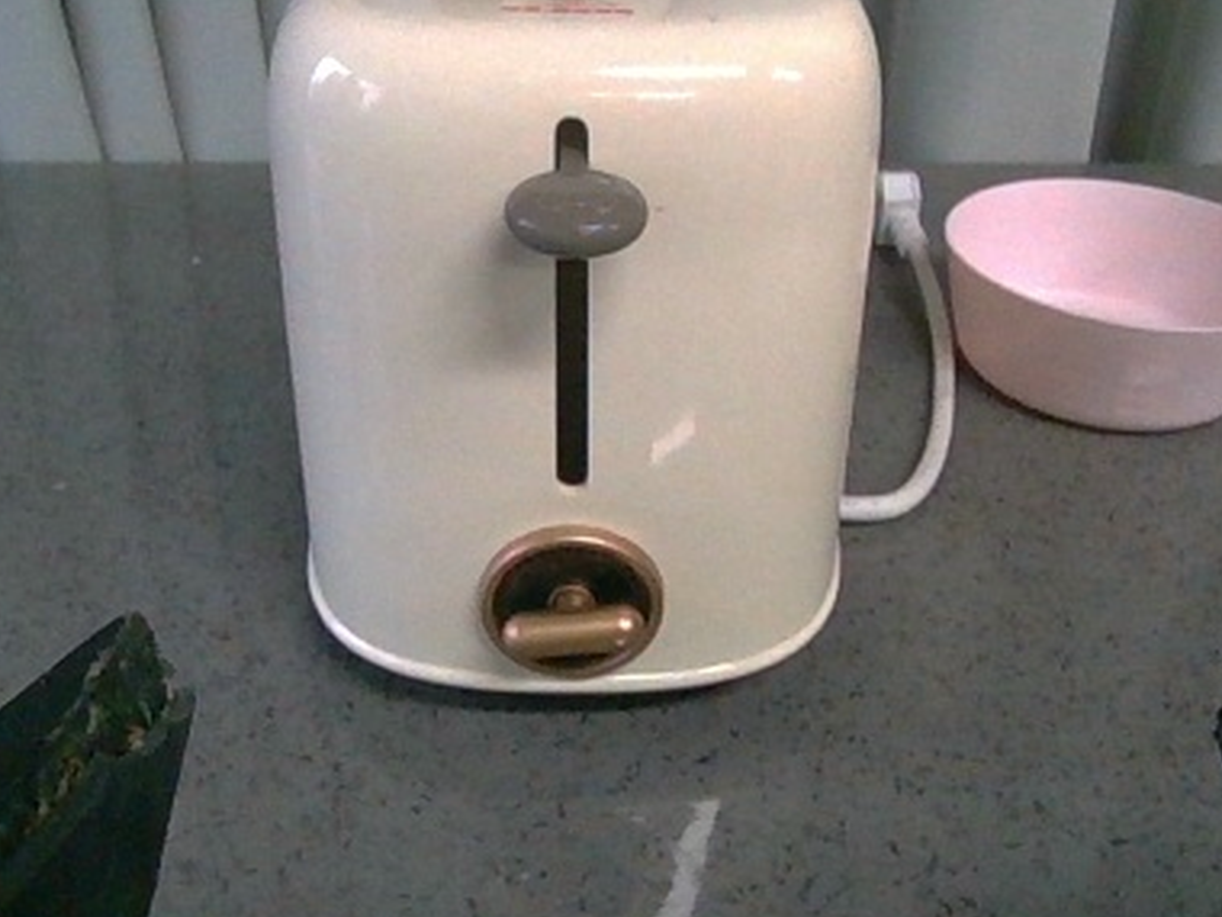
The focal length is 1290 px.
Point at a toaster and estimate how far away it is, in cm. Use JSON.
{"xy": [577, 197], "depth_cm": 21.5}
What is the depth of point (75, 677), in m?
0.09
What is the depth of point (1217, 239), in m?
0.46
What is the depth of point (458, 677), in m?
0.29
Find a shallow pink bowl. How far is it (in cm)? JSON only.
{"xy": [1191, 278], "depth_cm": 46.2}
